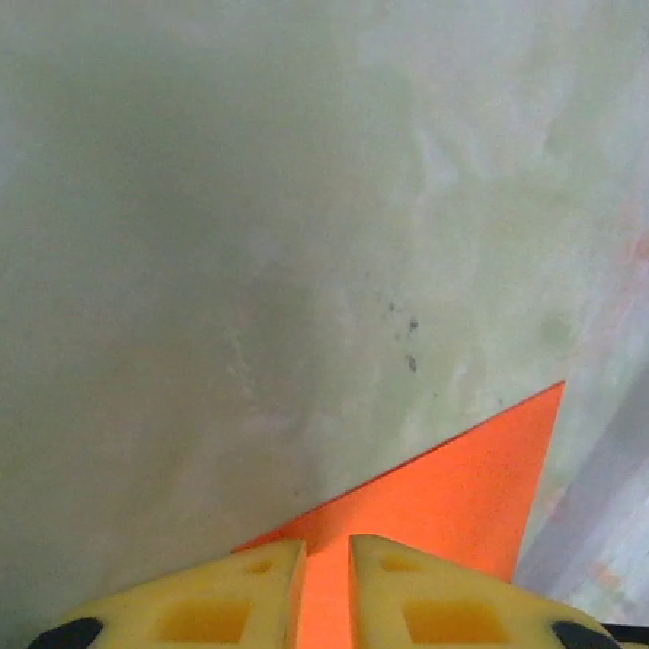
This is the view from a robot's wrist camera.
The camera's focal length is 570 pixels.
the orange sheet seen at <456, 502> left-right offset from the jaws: right by 3.0 centimetres
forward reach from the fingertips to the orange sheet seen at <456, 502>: 2.6 centimetres
